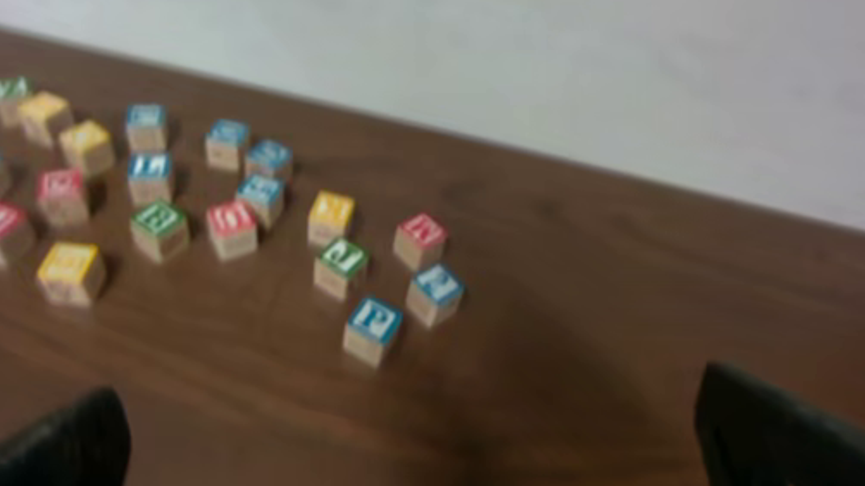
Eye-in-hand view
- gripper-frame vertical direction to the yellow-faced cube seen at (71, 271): down
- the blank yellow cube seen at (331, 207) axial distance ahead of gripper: 13.5 in
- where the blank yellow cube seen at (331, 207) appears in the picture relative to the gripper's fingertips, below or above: above
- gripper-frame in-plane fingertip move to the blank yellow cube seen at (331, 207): left 2.2 in; down 4.3 in
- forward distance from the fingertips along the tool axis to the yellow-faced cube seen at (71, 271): 10.1 in
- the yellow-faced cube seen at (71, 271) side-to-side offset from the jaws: left 8.8 in
